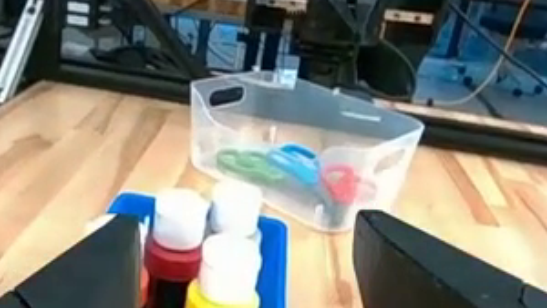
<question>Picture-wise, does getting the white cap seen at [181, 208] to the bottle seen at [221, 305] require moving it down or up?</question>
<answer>Down</answer>
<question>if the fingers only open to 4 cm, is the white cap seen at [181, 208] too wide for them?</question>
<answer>No</answer>
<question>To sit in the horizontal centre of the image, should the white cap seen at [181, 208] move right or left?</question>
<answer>Right</answer>
